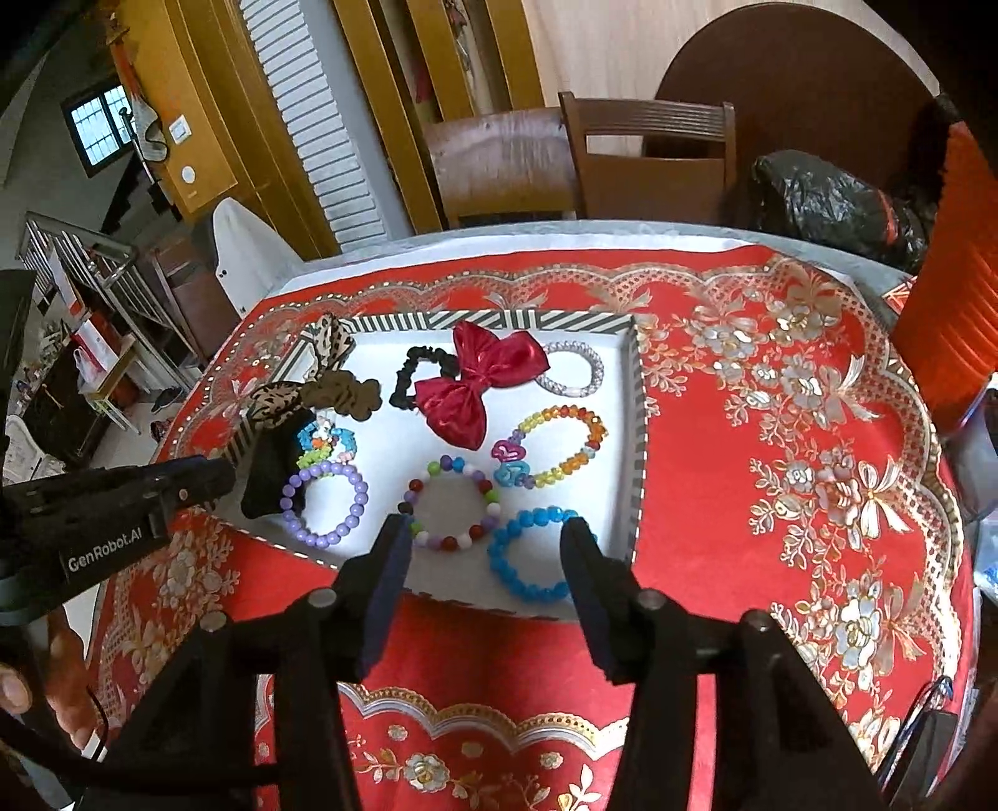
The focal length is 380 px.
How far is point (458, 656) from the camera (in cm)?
19.3
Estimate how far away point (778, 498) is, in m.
0.199
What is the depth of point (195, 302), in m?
0.865
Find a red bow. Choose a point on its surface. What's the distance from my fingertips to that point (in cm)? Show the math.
Where the fingertips would meet: at (485, 531), depth ≈ 12.9 cm
Red bow: at (490, 362), depth ≈ 29.8 cm
Ahead = object depth - fingertip depth = 29.8 - 12.9 = 16.9 cm
Right of the fingertips ≈ 0.6 cm
Down from the fingertips ≈ -8.7 cm
Distance = sqrt(ahead^2 + right^2 + down^2) = sqrt(16.9^2 + 0.6^2 + (-8.7)^2) = 19.0 cm
